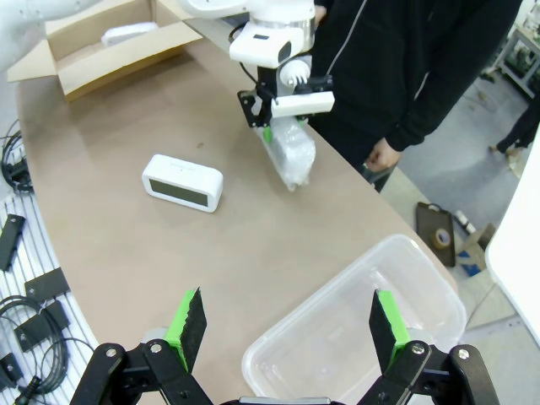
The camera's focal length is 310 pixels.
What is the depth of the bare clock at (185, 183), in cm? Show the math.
Actual span ≈ 14.0 cm
Opposite edges: (142, 172), (221, 193)
Apparent span = √((221 - 142)² + (193 - 172)²) = 82 px
Distance from the camera = focal length · actual span / apparent span = 310 · 14.0 / 82 = 52.9 cm
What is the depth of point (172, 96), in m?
0.676
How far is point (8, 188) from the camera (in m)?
0.640
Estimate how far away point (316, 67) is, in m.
0.702
